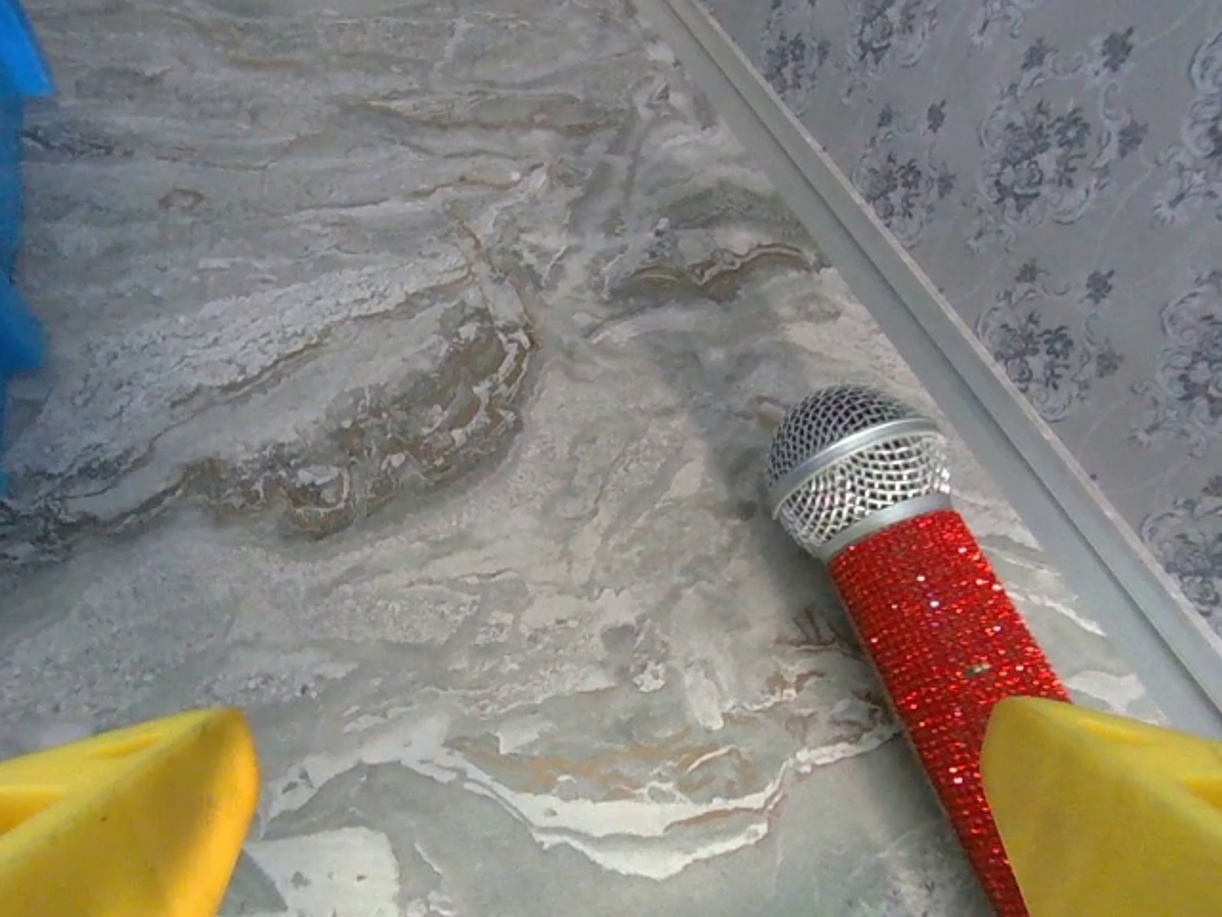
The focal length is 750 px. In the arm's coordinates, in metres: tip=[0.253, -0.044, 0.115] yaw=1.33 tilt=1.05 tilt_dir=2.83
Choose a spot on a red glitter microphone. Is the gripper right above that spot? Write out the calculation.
Red glitter microphone: at (860, 469)
Spot straight below the gripper: (570, 849)
Gap right in the picture ≈ 0.070 m
Gap up in the picture ≈ 0.082 m
Picture right, in the arm's axes = (cos(yaw), sin(yaw)) = (cos(1.33), sin(1.33)) = (0.238, 0.971)
Picture up, in the arm's axes = (-sin(yaw), cos(yaw)) = (-0.971, 0.238)
Move = gap right * picture right + gap up * picture up = 0.070 * (0.238, 0.971) + 0.082 * (-0.971, 0.238) = (-0.063, 0.087) m
Goal = tip + move = (0.253, -0.044) + (-0.063, 0.087) = (0.190, 0.043) m
Distance to move = sqrt((-0.063)^2 + 0.087^2) = 0.107 m
Lined up (within 0.02 m)? 0.107 >= 0.02, so no
